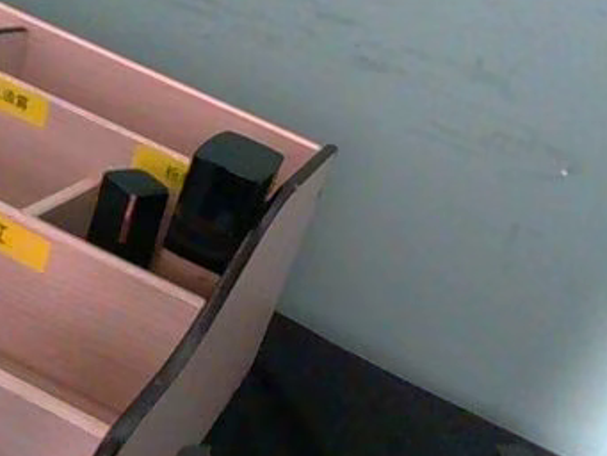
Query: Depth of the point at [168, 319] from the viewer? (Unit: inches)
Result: 9.6 in
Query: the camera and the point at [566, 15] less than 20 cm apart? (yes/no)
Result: No
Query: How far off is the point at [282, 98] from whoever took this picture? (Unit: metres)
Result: 0.412 m
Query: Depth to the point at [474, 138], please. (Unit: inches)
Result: 15.2 in
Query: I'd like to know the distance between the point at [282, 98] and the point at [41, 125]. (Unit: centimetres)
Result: 15.1 cm
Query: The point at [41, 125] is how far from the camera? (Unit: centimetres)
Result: 30.3 cm
